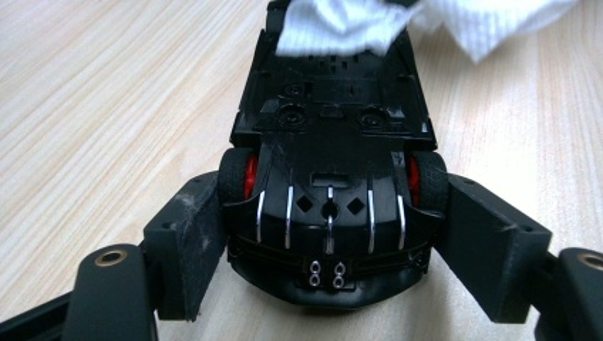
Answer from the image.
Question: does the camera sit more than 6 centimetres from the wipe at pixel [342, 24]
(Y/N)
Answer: Y.

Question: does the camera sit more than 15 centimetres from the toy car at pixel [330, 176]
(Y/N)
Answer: N.

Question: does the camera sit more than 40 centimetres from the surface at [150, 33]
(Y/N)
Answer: N.

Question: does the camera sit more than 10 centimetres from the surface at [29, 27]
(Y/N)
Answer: Y.

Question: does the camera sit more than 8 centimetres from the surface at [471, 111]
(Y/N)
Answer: Y.

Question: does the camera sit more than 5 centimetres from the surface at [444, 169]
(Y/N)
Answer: Y.

